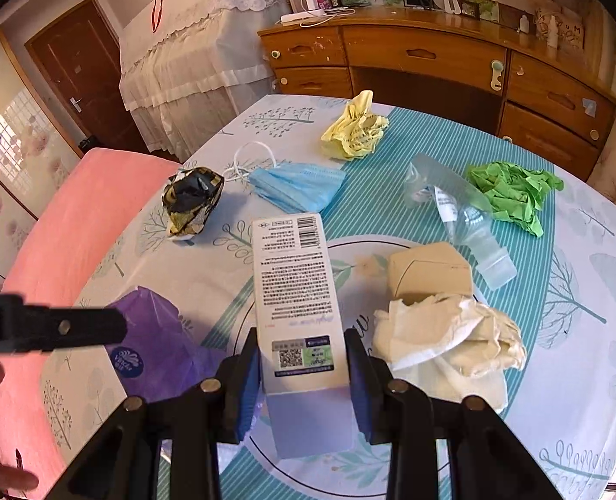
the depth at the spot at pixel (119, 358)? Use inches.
About 4.6 inches from the camera.
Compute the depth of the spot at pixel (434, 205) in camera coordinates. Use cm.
Estimated at 21.4 centimeters.
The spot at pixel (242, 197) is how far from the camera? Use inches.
Estimated at 11.0 inches.
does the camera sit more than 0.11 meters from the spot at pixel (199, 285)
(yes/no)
Yes.
